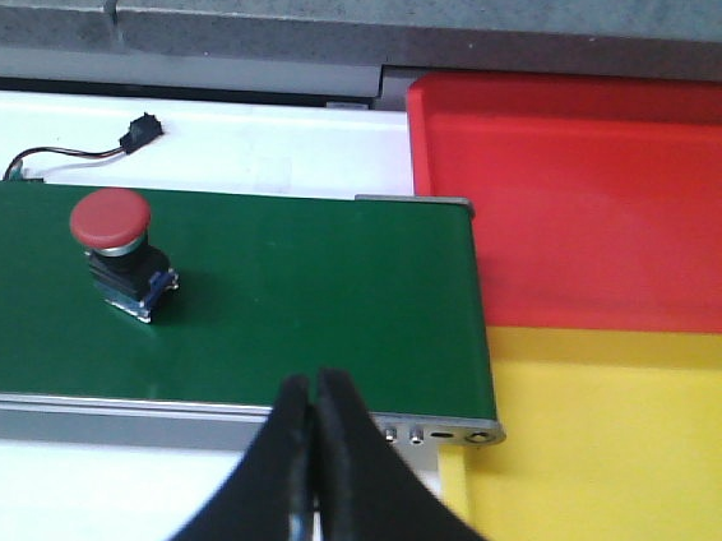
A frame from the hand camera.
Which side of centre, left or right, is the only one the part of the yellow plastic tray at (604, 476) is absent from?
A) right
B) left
B)
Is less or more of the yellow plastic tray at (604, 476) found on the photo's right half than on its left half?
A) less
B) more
B)
